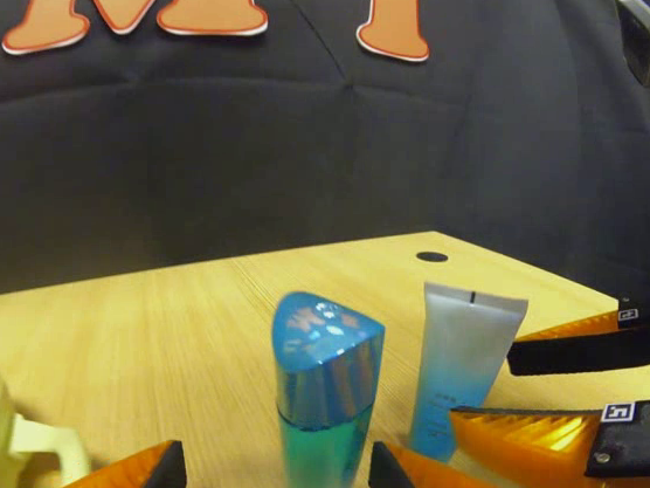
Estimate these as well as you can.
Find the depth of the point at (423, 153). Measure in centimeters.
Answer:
68 centimeters
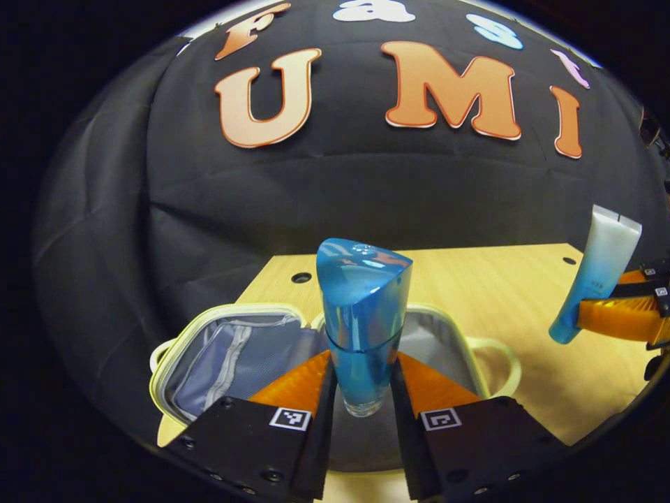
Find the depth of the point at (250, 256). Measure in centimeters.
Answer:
74 centimeters
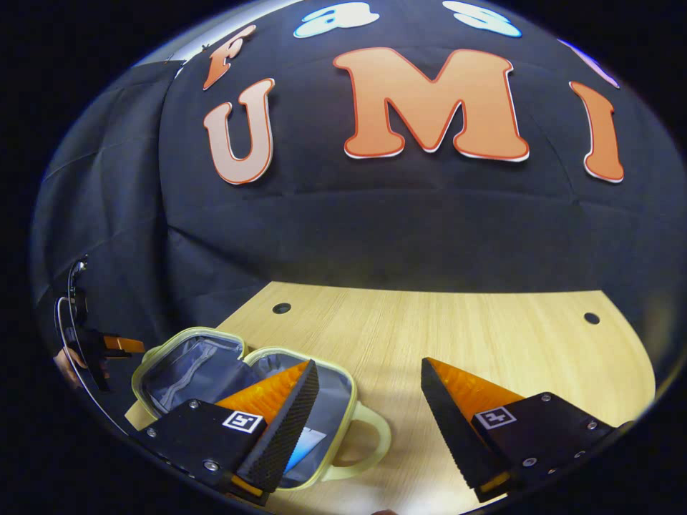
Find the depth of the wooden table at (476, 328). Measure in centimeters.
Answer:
42 centimeters
